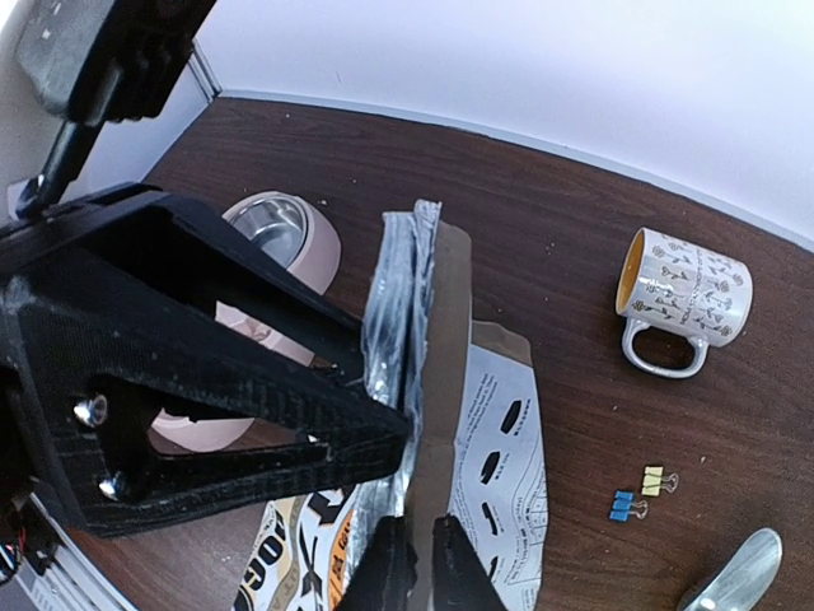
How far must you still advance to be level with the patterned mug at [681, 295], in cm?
24.0 cm or so.
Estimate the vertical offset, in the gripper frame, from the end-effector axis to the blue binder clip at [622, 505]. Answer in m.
The up/down move of the end effector in its own frame that lines it up with the blue binder clip at [622, 505] is 0.205 m down.
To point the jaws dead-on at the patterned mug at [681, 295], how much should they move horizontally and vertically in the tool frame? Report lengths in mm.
To line the gripper up with the patterned mug at [681, 295] in its own frame, it should move 231 mm right and 39 mm down.
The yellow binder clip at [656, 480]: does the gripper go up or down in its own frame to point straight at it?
In the end effector's frame, pointing straight at the yellow binder clip at [656, 480] requires the gripper to move down.
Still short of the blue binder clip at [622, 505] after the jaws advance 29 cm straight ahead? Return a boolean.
False
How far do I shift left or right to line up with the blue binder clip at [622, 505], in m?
I'd say 0.182 m right.
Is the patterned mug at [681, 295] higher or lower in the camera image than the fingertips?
The patterned mug at [681, 295] is higher in the camera image.
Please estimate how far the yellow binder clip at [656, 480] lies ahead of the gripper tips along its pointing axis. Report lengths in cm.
The yellow binder clip at [656, 480] is 16.9 cm ahead.
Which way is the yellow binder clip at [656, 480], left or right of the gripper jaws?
That's right.
